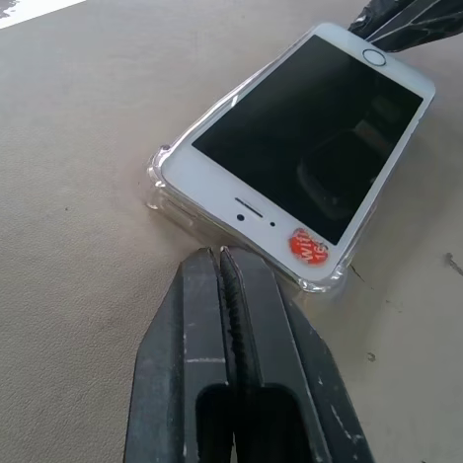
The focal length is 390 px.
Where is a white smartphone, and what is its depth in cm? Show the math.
Position in the image: (292, 163)
Endpoints: (235, 89), (379, 189)
Span in pixels = √((379 − 235)² + (189 − 89)²) = 175 px
Physical span ≈ 5.7 cm
Distance from the camera = focal length × physical span ÷ span in pixels = 390 × 5.7 ÷ 175 = 12.7 cm
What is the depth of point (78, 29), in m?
0.151
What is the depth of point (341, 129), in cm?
13.3
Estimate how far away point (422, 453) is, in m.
0.091
